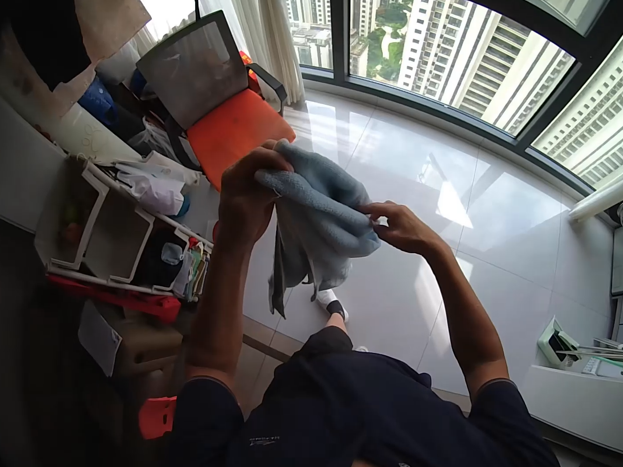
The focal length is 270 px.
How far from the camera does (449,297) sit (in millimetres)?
380

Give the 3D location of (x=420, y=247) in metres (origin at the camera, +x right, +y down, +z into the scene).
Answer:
(0.168, 0.022, 0.394)

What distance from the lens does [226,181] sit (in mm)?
280

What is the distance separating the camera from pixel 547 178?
126.7 cm

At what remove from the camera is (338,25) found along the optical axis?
45.87 inches

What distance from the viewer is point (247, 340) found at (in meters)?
1.317

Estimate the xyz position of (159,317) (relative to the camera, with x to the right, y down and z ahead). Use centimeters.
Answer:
(-71.3, 36.9, 105.1)

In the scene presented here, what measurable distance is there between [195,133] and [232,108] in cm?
24.5

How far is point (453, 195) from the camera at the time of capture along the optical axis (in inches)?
56.65

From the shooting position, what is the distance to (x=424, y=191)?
2177mm

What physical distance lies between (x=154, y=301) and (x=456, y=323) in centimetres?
117.3

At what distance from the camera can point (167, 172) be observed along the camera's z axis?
0.916 m

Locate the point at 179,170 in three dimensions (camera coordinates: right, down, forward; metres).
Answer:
(-0.541, -0.252, 0.975)

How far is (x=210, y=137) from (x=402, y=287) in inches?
47.52

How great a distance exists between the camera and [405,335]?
118.0 cm

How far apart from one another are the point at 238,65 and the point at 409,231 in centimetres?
122.6

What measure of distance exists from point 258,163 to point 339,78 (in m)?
1.620

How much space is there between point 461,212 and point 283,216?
1379mm
